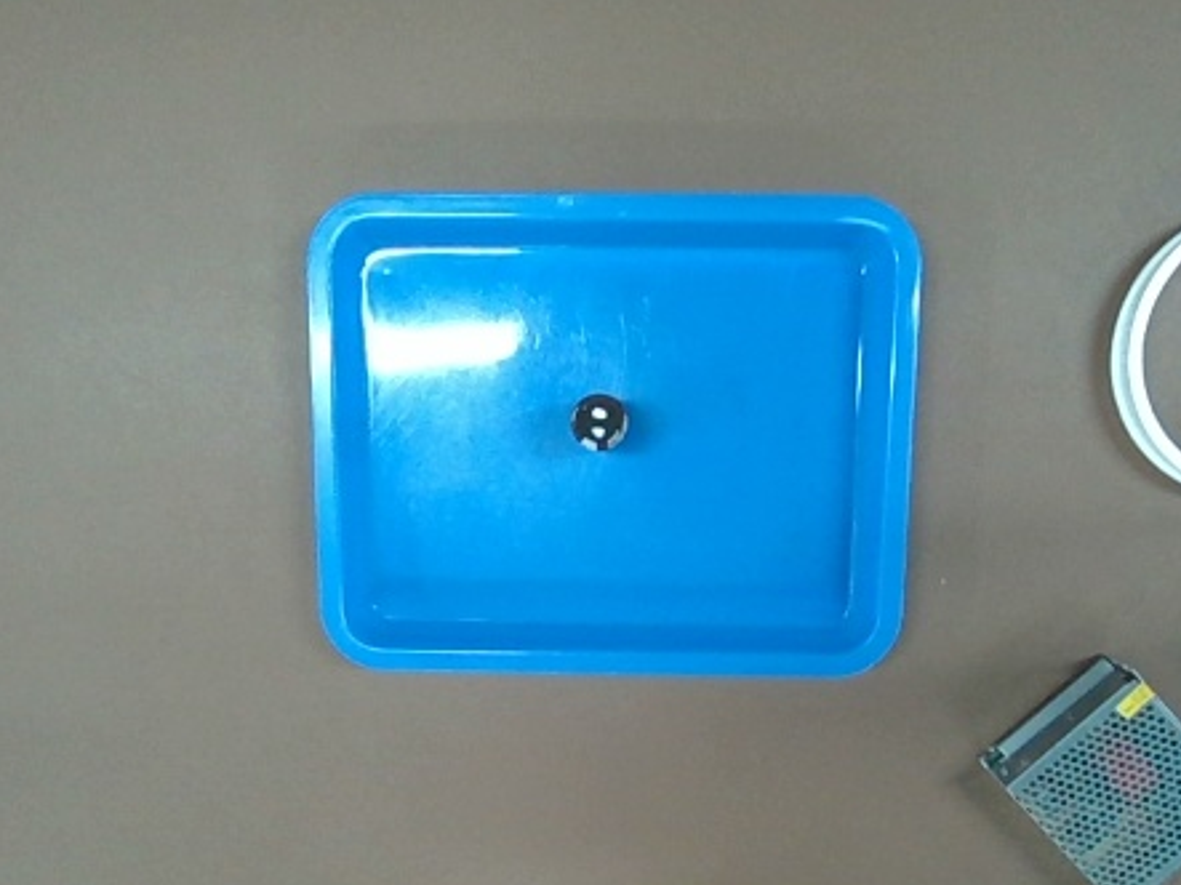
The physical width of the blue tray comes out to 0.330 m.
